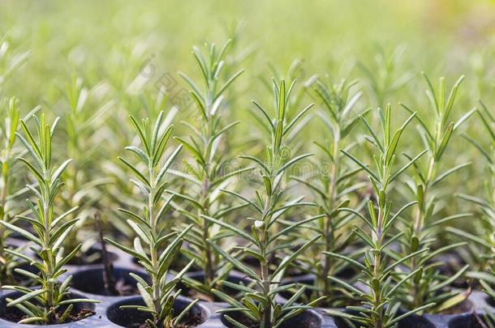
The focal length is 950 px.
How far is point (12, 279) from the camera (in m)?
0.468
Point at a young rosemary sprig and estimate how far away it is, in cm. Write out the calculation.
Pixel: (208, 164)
Edges: (203, 293), (213, 45)
Apparent size = sqrt((213 - 203)**2 + (293 - 45)**2) = 248 px
Real size ~ 12.3 cm
Distance = focal length * real size / apparent size = 950 * 12.3 / 248 = 47.1 cm
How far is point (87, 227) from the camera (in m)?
0.544
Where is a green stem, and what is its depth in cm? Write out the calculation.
Pixel: (154, 246)
Edges: (149, 167), (159, 322)
Apparent size = sqrt((159 - 149)**2 + (322 - 167)**2) = 155 px
Real size ~ 7.0 cm
Distance = focal length * real size / apparent size = 950 * 7.0 / 155 = 42.9 cm
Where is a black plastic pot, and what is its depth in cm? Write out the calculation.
Pixel: (97, 281)
Edges: (71, 281), (146, 279)
Apparent size = sqrt((146 - 71)**2 + (281 - 279)**2) = 75 px
Real size ~ 3.9 cm
Distance = focal length * real size / apparent size = 950 * 3.9 / 75 = 49.4 cm
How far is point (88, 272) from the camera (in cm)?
49.3
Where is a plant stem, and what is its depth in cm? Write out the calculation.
Pixel: (327, 217)
Edges: (324, 295), (337, 126)
Apparent size = sqrt((337 - 324)**2 + (295 - 126)**2) = 169 px
Real size ~ 8.4 cm
Distance = focal length * real size / apparent size = 950 * 8.4 / 169 = 47.2 cm
